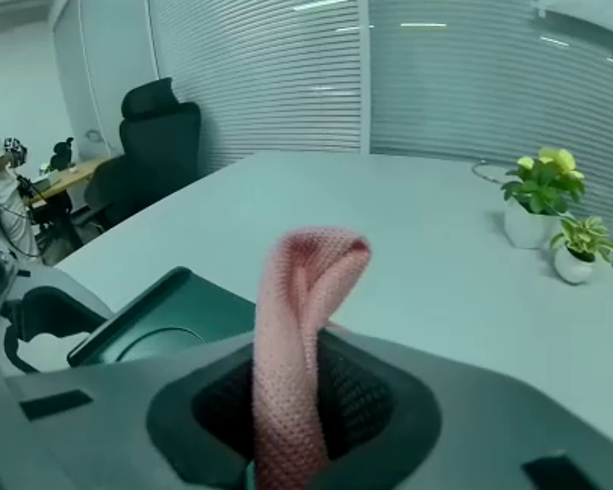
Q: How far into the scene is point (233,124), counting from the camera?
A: 87.7 centimeters
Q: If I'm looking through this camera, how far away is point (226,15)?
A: 58.2 centimeters
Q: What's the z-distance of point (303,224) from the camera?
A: 39.5 centimeters
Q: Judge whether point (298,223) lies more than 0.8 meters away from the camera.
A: no
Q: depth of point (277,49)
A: 61.7 centimeters
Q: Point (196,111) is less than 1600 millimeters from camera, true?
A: yes
